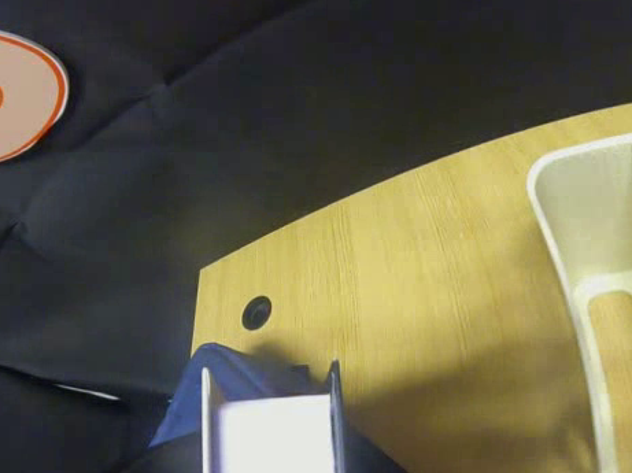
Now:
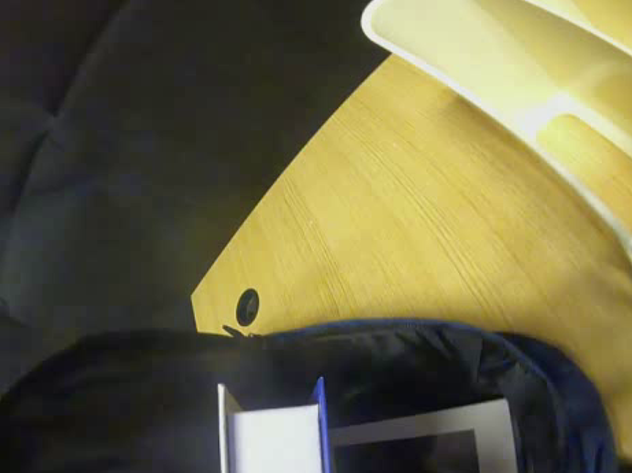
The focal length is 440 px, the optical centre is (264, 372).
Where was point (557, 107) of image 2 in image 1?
[623, 282]
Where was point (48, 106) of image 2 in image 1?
[165, 73]
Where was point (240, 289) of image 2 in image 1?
[254, 292]
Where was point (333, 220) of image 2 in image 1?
[369, 269]
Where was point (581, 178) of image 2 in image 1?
[602, 358]
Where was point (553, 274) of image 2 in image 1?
[530, 409]
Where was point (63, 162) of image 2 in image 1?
[150, 123]
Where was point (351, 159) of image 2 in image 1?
[412, 221]
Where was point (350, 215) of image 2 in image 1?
[386, 273]
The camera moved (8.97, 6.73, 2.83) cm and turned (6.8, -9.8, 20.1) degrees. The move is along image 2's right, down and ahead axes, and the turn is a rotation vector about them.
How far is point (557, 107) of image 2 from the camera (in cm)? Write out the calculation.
In image 1: (623, 282)
Lens distortion: too large to triangulate
Estimated depth ≈ 23.7 cm
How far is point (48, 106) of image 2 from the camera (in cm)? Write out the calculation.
In image 1: (165, 73)
Lens distortion: too large to triangulate
Estimated depth ≈ 32.2 cm
